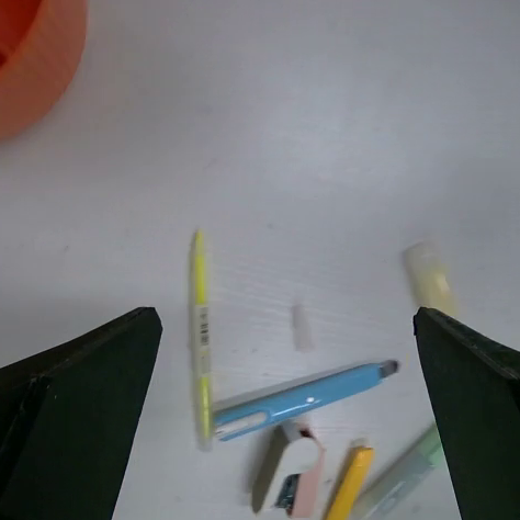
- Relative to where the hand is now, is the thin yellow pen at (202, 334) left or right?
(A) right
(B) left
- B
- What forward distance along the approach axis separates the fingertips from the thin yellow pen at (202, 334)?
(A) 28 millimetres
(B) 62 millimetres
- B
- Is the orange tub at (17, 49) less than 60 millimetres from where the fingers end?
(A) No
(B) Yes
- A
